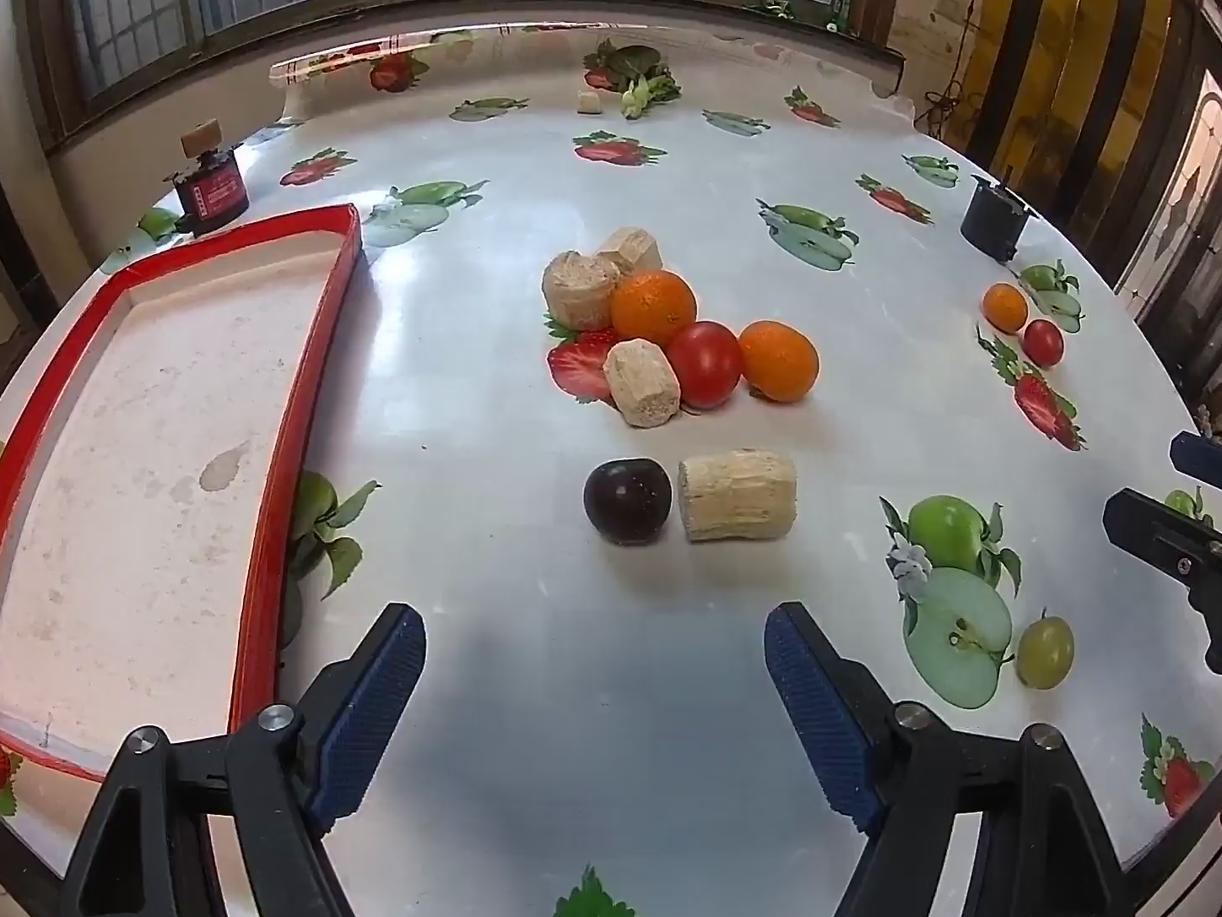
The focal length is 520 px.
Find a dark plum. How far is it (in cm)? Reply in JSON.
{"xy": [627, 501], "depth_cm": 15.8}
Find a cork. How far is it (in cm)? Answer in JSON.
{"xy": [736, 495], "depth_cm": 16.1}
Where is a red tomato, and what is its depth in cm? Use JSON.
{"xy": [703, 364], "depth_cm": 19.2}
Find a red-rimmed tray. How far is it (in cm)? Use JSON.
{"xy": [304, 388], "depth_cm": 17.6}
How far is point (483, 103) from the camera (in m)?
0.465
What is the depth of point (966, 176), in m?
0.436
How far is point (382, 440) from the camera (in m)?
0.192
